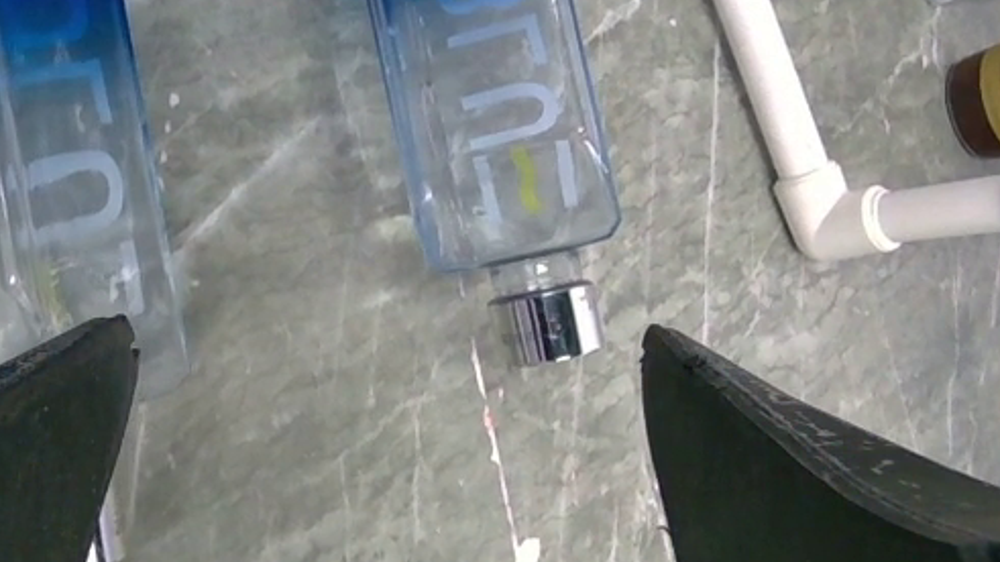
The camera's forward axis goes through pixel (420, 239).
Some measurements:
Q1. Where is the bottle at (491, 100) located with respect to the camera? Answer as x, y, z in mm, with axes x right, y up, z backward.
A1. 25, 49, -312

